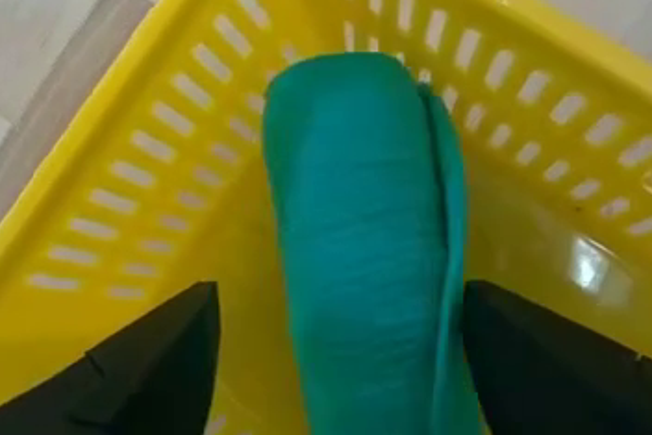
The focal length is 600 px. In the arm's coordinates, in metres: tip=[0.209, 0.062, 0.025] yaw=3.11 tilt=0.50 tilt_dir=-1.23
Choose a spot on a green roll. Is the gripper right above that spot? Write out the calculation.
Green roll: at (351, 211)
Going straight down, the gripper lands at: (345, 303)
Offset right in the picture ≈ 0.001 m
Offset up in the picture ≈ 0.016 m
Picture right, in the arm's axes = (cos(yaw), sin(yaw)) = (cos(3.11), sin(3.11)) = (-1.000, 0.032)
Picture up, in the arm's axes = (-sin(yaw), cos(yaw)) = (-0.032, -1.000)
Move = offset right · picture right + offset up · picture up = 0.001 · (-1.000, 0.032) + 0.016 · (-0.032, -1.000) = (-0.002, -0.016) m
Goal = tip + move = (0.209, 0.062) + (-0.002, -0.016) = (0.207, 0.046) m
Distance to move = √((-0.002)² + (-0.016)²) = 0.016 m
Lined up (within 0.02 m)? 0.016 < 0.02, so yes
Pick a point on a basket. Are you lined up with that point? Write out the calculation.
Basket: at (65, 267)
Going straight down, the gripper lands at: (345, 303)
Offset right in the picture ≈ -0.059 m
Offset up in the picture ≈ 0.006 m
Picture right, in the arm's axes = (cos(yaw), sin(yaw)) = (cos(3.11), sin(3.11)) = (-1.000, 0.032)
Picture up, in the arm's axes = (-sin(yaw), cos(yaw)) = (-0.032, -1.000)
Move = offset right · picture right + offset up · picture up = -0.059 · (-1.000, 0.032) + 0.006 · (-0.032, -1.000) = (0.059, -0.008) m
Goal = tip + move = (0.209, 0.062) + (0.059, -0.008) = (0.268, 0.054) m
Distance to move = √(0.059² + (-0.008)²) = 0.060 m
Lined up (within 0.02 m)? 0.060 ≥ 0.02, so no
